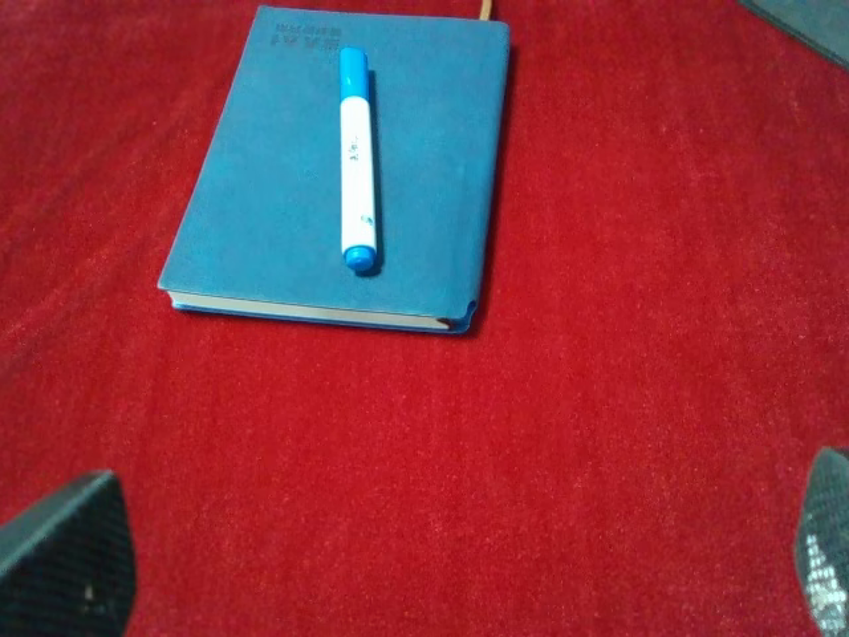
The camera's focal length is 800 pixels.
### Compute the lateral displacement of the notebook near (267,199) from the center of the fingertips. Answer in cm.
8.5 centimetres to the left

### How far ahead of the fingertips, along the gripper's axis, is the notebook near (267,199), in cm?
About 29.9 centimetres

